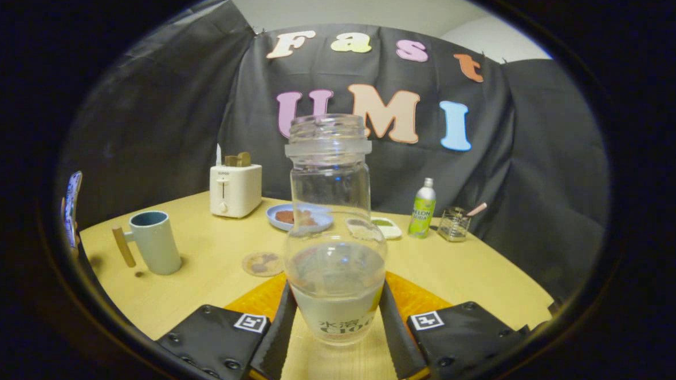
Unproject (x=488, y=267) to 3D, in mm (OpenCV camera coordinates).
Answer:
(386, 221, 320)

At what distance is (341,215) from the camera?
3.62 inches

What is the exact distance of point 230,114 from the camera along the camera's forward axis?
1.017m

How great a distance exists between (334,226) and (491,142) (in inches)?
43.03

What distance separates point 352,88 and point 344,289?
1.021 meters

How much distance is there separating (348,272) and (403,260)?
358mm

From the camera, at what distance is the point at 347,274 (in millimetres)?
87

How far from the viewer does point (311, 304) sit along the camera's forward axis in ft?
0.297

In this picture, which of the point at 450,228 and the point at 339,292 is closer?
the point at 339,292

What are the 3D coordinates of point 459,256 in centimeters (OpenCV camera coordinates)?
(32.2, 19.9, 39.3)

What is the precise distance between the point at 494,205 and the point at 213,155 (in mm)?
1769

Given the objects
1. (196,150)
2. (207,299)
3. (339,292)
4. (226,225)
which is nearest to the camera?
(339,292)

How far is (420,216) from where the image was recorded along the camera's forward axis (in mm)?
502

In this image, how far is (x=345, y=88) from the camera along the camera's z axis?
863mm

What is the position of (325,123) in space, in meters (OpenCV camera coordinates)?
(-0.006, -0.036, 0.083)

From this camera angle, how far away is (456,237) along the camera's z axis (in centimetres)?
48.5

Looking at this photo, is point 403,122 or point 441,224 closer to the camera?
point 441,224

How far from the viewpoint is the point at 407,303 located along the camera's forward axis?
0.083 metres

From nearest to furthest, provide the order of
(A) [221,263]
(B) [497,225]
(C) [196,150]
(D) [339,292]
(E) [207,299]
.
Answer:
(D) [339,292], (E) [207,299], (A) [221,263], (B) [497,225], (C) [196,150]

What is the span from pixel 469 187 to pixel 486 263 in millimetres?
576

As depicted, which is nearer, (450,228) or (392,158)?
(450,228)

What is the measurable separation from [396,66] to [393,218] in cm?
93.8

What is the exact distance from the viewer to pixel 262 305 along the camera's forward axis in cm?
8.2
